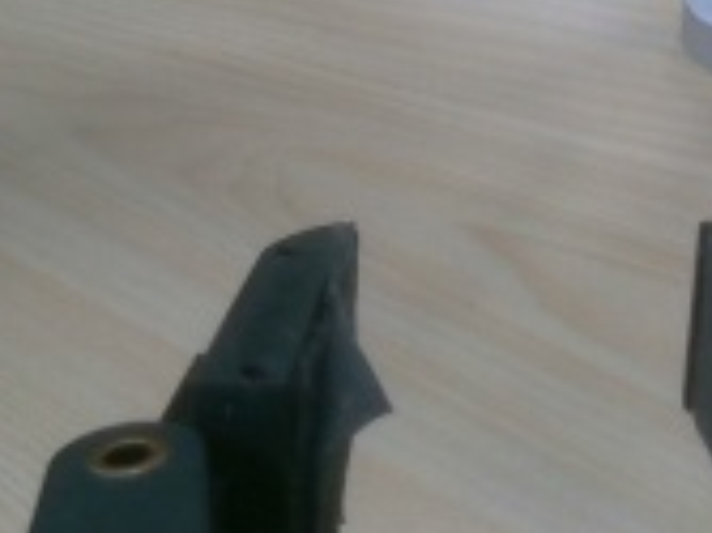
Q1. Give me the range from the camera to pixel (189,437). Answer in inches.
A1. It's roughly 2.8 in from the lens.

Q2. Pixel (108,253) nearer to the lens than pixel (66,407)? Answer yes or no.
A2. No

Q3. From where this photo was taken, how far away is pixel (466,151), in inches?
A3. 10.7 in from the camera.

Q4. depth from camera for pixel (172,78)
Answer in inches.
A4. The camera is 13.6 in from pixel (172,78).

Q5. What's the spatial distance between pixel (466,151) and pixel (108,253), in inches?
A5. Straight line: 4.2 in.

